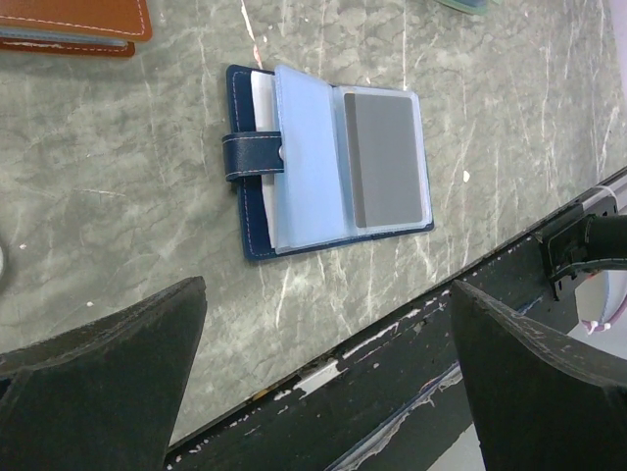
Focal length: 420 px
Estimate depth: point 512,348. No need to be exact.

9 centimetres

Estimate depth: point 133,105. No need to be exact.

21 centimetres

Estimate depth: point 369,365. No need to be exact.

29 centimetres

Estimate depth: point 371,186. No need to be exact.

27 centimetres

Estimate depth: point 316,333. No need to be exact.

27 centimetres

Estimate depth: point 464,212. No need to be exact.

36 centimetres

